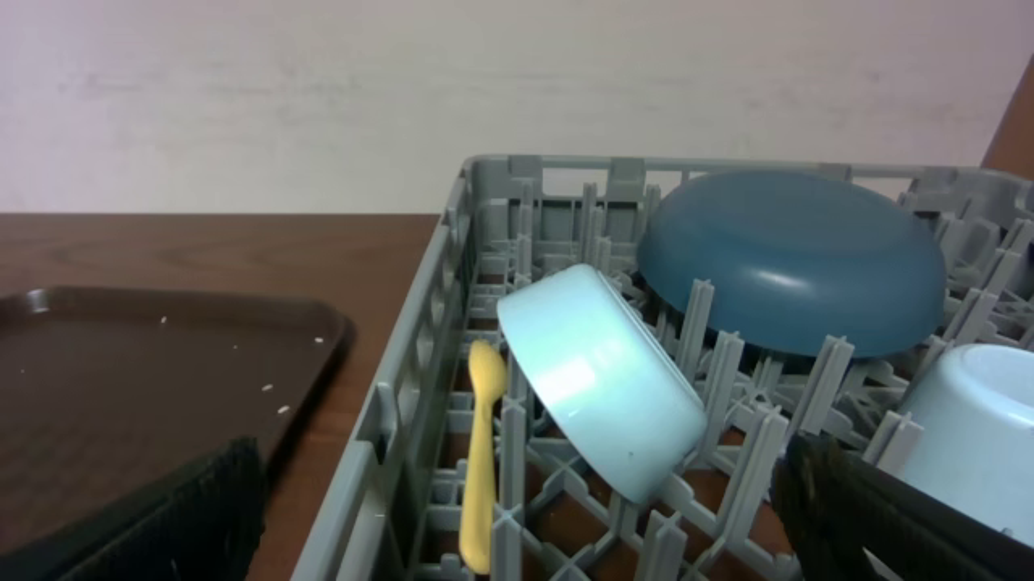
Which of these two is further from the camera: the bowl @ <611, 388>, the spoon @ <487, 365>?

the spoon

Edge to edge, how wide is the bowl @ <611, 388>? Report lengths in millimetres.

53 millimetres

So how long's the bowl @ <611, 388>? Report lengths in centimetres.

10.0 centimetres

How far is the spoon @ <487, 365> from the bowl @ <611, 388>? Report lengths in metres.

0.130 metres

